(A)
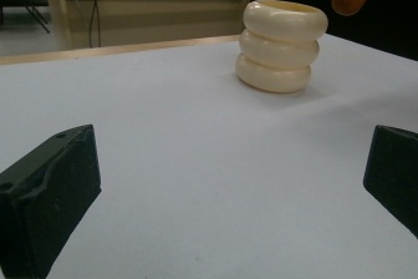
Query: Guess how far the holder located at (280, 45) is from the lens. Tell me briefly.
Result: Approximately 32.0 centimetres.
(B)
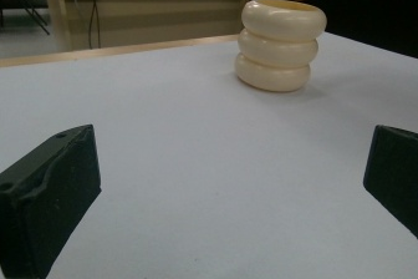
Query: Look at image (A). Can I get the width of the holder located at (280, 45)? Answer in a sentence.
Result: It measures about 9.9 centimetres.
